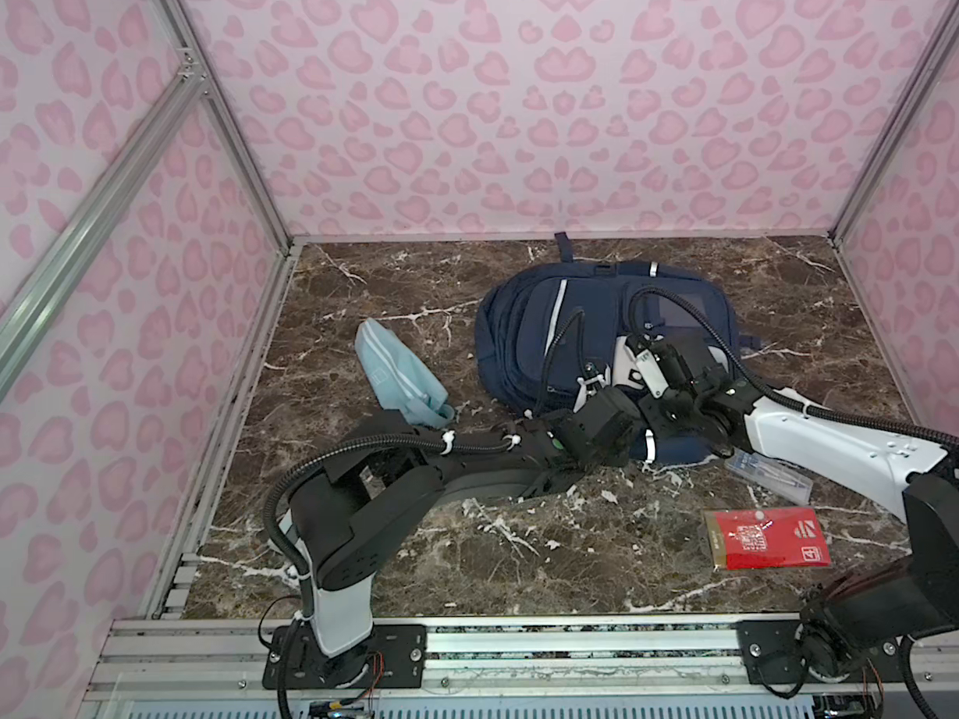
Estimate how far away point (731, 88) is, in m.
1.014
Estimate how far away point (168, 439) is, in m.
0.902
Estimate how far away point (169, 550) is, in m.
0.887
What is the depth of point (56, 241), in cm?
68.8
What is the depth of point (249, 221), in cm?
116.2
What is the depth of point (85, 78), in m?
0.745
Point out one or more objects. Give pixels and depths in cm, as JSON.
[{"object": "aluminium diagonal frame bar", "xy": [187, 80], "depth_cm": 91.3}, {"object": "red card box", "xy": [740, 540], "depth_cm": 83.5}]
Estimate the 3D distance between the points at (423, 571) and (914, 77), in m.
1.106
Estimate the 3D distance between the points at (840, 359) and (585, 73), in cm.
67.2
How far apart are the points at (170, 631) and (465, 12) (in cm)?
98.2
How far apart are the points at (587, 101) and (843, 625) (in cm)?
83.6
